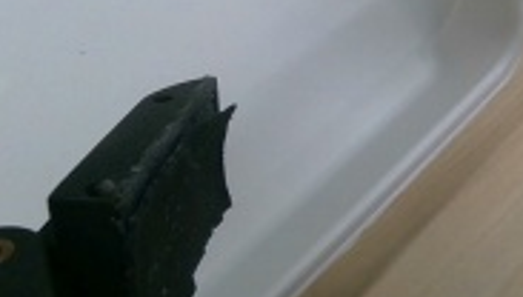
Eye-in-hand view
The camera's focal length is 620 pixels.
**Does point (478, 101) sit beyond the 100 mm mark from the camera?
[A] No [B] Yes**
B

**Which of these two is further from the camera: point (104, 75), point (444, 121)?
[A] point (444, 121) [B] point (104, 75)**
B

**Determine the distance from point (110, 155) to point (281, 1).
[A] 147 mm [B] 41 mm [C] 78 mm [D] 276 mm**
A

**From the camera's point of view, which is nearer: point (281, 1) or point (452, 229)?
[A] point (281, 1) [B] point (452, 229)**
B

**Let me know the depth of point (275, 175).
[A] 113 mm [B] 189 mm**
B

